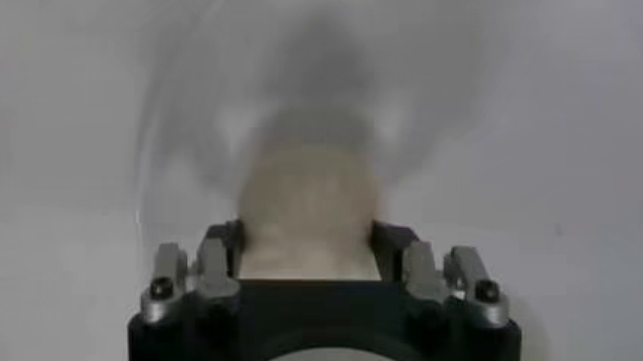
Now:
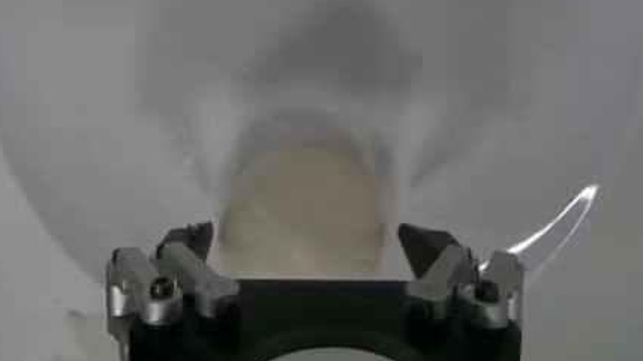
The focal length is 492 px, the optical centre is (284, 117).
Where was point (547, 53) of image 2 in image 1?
out of view
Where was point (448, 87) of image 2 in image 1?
[583, 248]
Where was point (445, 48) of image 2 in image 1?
[576, 211]
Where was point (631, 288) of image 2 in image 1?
out of view
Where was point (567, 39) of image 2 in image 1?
out of view
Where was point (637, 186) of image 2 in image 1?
out of view
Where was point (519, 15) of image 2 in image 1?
out of view
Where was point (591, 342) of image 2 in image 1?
out of view
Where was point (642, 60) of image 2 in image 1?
out of view
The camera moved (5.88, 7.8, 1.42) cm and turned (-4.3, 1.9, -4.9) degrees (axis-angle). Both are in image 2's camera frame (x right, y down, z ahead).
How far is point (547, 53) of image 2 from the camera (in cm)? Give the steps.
In image 1: out of view, so can't triangulate
Depth ≈ 25.2 cm
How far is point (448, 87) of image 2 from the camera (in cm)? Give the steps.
In image 1: (583, 248)
Lens distortion: small
With the camera's turn undone = (583, 248) rotated by (4.3, -1.9, 4.9) degrees = (546, 230)
Parallax in y = 230 − 87 = 143 px
Pixels from centre = 230 − 117 = 113 px
Depth = (focal length × move down − pixels from centre × move ahead) / parallax = (492 × 7.8 − 113 × 1.42) / 143 = (3837.6 − 160.46) / 143 = 3677.14 / 143 = 25.7 cm
